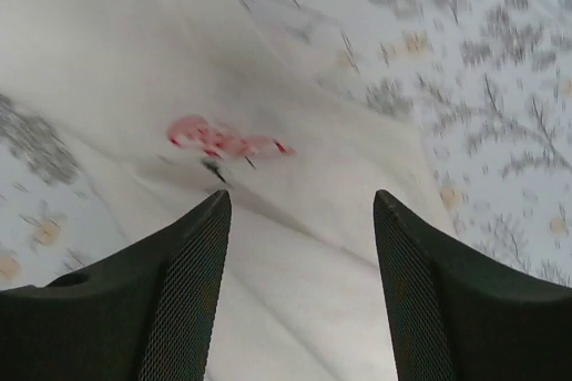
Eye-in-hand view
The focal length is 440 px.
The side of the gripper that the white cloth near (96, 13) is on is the left.
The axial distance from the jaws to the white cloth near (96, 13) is 10.6 centimeters.
